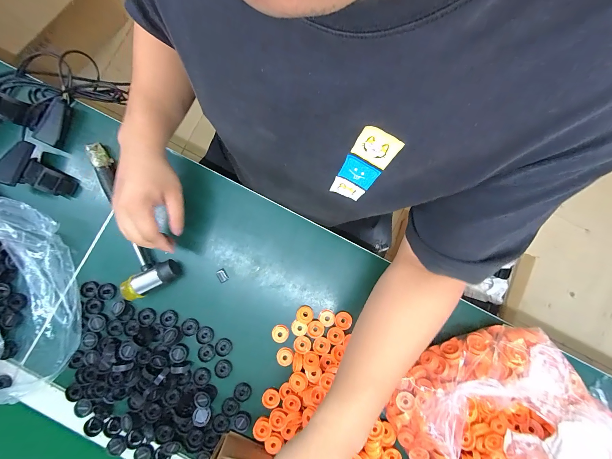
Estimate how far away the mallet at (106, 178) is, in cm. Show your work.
Endpoints: (101, 143), (139, 299)
Real size ~ 24.6 cm
Apparent size = sqrt((139 - 101)**2 + (299 - 143)**2) = 161 px
Focal length ~ 270 px
Depth = focal length * real size / apparent size = 270 * 24.6 / 161 = 41.3 cm
